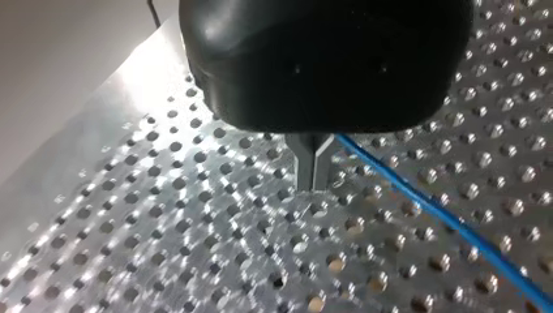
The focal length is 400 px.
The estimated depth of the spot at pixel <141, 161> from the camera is 24.3 cm.
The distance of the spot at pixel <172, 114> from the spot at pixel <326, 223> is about 13.0 cm.
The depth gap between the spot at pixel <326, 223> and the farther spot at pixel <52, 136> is 7.3 cm.
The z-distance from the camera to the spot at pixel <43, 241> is 22.3 cm.
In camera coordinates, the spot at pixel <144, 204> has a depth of 22.5 cm.
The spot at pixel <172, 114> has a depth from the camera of 26.1 cm.
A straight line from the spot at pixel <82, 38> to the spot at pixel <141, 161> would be 16.1 cm long.
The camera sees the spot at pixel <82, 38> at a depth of 33.4 cm.
